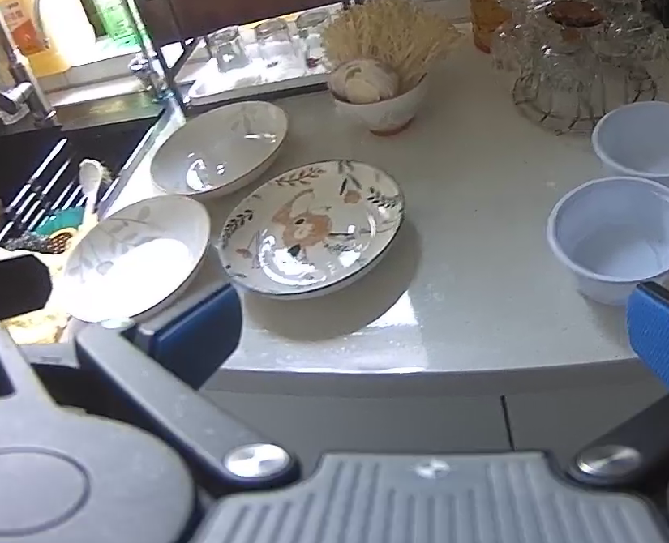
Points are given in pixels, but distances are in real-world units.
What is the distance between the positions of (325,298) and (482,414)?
17.1 cm

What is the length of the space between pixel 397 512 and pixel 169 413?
3.3cm

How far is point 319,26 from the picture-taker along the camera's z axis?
782 millimetres

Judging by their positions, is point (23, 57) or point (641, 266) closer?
point (641, 266)

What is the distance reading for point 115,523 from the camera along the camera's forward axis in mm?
52

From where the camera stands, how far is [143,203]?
2.207 ft

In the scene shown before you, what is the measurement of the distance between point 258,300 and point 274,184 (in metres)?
0.14

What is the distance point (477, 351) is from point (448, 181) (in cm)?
21.4

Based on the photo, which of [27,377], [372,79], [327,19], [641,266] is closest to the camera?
[27,377]

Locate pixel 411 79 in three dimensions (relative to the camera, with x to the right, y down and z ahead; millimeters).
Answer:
(83, -210, 629)

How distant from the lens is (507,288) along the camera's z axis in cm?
48.9

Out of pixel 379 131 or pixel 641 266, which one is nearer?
pixel 641 266

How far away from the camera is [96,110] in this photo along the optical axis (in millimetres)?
989

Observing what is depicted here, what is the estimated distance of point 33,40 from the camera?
0.99 metres

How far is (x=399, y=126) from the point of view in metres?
0.67

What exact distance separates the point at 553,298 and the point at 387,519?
0.45 meters

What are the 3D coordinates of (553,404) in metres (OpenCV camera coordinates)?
(0.171, 0.114, 0.457)

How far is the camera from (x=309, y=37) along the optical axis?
803mm

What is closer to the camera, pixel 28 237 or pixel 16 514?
pixel 16 514

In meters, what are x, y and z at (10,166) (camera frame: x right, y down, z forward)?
(-0.684, -0.178, 1.111)

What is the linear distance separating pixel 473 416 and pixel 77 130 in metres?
0.82

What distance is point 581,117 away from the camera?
1.943 feet

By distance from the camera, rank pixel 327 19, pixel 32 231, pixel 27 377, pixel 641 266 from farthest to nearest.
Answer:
pixel 32 231
pixel 327 19
pixel 641 266
pixel 27 377
